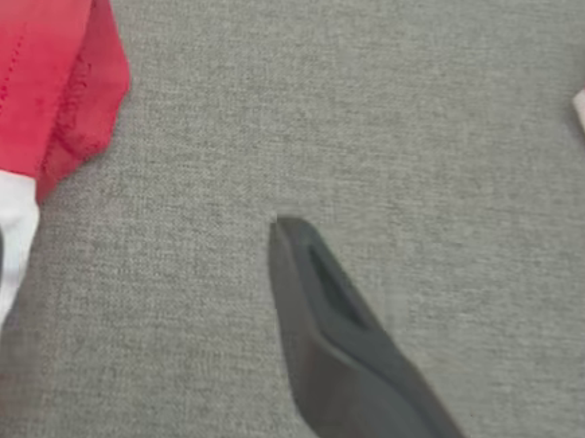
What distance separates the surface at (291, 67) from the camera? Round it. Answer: 20 centimeters
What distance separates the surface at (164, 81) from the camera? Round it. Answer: 18 centimeters
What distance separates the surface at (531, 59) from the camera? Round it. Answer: 22 centimeters
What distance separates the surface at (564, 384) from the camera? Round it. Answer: 18 centimeters
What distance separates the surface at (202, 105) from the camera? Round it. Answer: 18 centimeters
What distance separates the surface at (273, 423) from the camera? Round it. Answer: 16 centimeters
